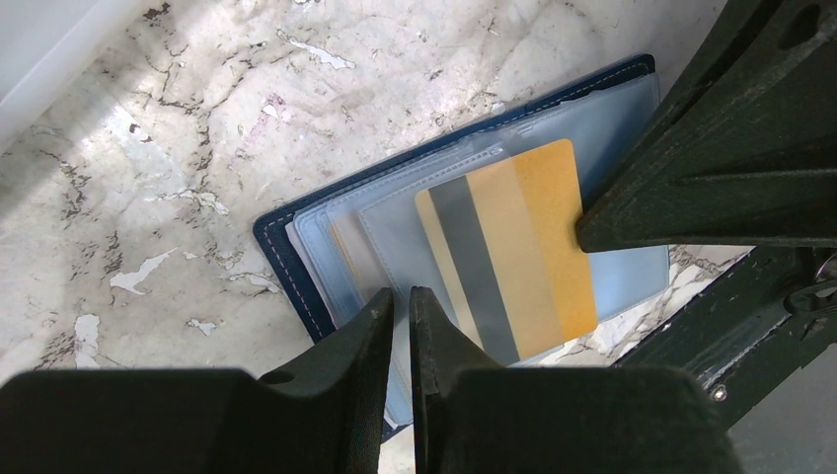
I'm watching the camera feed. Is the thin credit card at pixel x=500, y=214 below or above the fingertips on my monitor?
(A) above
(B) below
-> (A)
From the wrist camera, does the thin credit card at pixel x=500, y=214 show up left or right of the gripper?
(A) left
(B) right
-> (B)
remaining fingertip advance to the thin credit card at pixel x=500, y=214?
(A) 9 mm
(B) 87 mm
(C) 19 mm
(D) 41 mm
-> (C)
